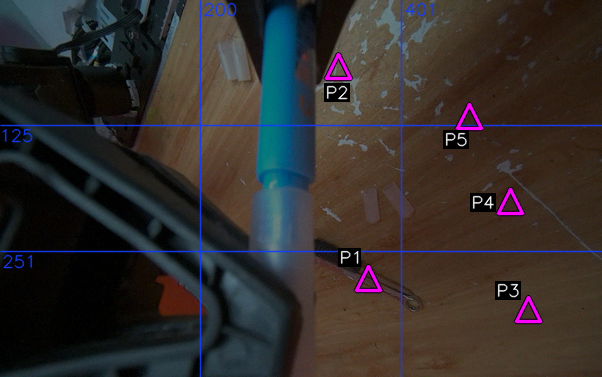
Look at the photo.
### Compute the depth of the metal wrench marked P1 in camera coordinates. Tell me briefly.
The metal wrench marked P1 sits about 29.7 centimeters away.

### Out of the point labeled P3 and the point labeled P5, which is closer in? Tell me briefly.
Closer: the point labeled P5

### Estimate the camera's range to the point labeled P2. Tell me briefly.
It's roughly 22.1 centimeters from the lens.

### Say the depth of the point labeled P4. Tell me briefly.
The camera is 20.7 centimeters from the point labeled P4.

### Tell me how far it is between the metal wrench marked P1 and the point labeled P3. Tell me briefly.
They're about 16.5 centimeters apart.

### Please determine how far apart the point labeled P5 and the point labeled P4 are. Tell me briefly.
8.6 centimeters or so.

